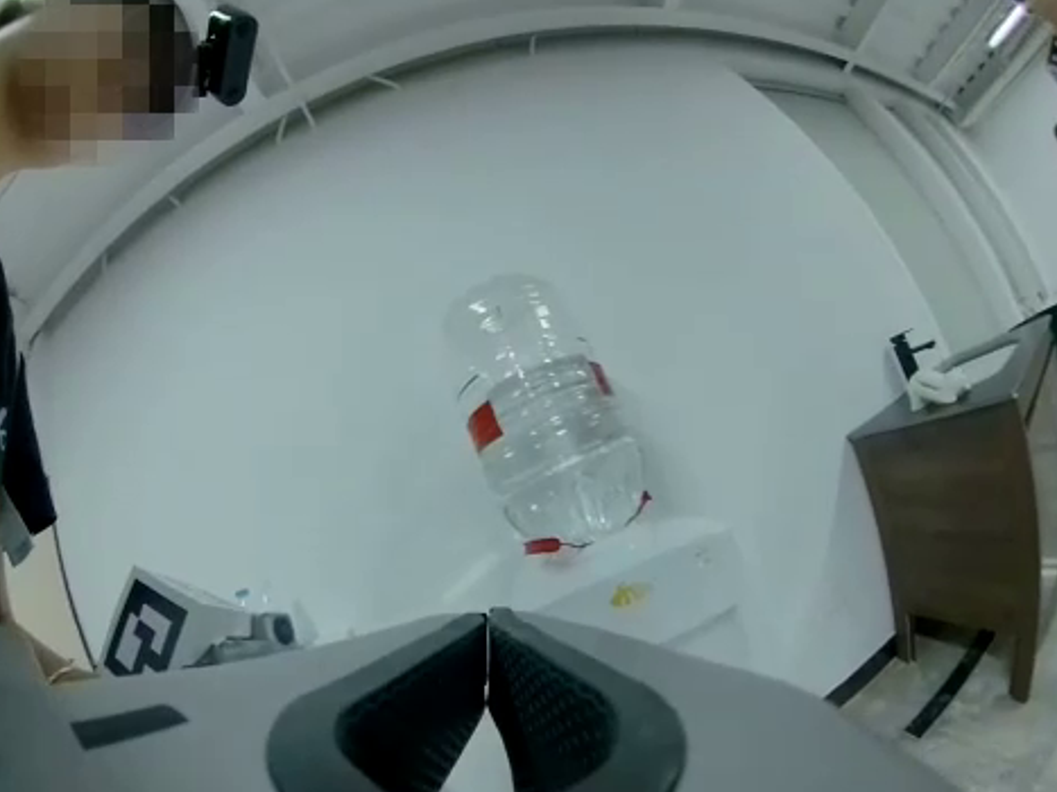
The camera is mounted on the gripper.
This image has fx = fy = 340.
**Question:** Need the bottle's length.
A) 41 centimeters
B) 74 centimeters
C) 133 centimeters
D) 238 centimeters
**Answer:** A) 41 centimeters

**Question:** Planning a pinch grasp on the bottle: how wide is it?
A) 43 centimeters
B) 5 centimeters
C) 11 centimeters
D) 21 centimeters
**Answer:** D) 21 centimeters

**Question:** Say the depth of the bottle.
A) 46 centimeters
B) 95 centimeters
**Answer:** A) 46 centimeters

